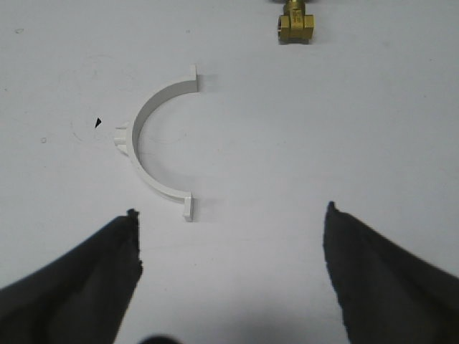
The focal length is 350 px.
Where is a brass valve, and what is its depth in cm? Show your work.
Pixel: (295, 24)
Endpoints: (278, 22), (314, 22)
Apparent size = 314 - 278 = 36 px
Actual size ≈ 3.7 cm
Depth = focal length · actual size / apparent size = 350 · 3.7 / 36 = 36.0 cm
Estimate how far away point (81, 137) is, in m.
0.334
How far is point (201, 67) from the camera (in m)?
0.368
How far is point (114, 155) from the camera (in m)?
0.328
